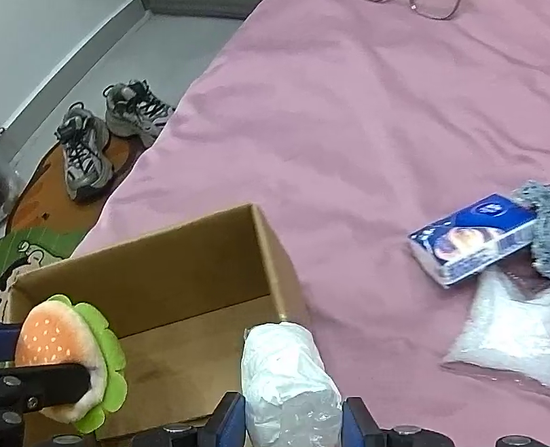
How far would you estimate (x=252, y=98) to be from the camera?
0.45m

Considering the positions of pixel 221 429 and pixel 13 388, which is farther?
pixel 13 388

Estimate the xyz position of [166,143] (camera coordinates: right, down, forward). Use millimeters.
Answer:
(-96, -72, 438)

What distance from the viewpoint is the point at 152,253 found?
0.28 meters

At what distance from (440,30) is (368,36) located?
2.79 inches

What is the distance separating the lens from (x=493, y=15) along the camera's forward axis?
1.467 ft

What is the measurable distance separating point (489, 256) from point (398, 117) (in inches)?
6.23

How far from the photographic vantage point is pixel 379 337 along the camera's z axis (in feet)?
0.99

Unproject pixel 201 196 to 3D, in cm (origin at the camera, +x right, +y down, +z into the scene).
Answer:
(-5.8, -2.2, 39.6)

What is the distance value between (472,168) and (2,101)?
1.26 m

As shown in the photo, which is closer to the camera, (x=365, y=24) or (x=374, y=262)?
(x=374, y=262)

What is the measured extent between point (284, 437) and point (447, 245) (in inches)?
7.73

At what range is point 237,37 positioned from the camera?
1.682ft

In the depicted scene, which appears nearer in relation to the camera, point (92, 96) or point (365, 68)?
point (365, 68)

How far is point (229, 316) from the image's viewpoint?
32.8cm

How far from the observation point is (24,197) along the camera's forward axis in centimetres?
115.1

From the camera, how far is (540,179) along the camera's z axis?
33.7cm

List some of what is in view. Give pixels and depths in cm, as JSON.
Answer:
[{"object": "blue tissue pack", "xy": [472, 238], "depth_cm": 28.9}, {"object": "white plastic-wrapped roll", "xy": [290, 400], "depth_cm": 13.0}]
